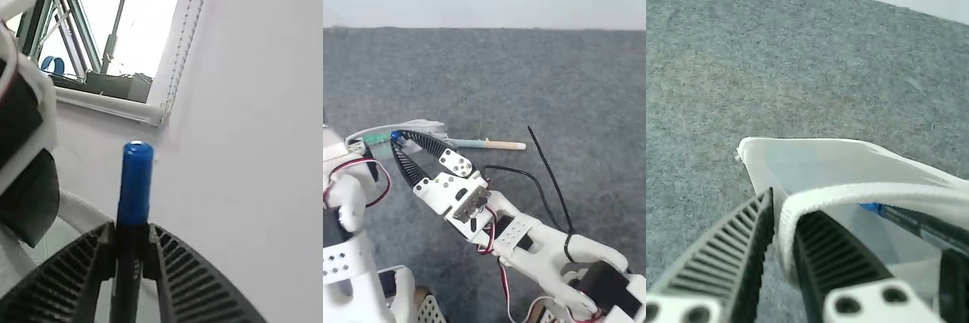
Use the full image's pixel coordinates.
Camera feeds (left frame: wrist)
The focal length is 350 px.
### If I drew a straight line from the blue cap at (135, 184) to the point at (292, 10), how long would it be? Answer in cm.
44.3 cm

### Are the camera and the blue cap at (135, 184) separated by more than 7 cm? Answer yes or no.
yes

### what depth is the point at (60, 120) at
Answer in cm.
75.6 cm

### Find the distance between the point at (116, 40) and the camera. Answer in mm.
858 mm

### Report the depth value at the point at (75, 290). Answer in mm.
94 mm

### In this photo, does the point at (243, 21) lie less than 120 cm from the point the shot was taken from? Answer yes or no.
yes

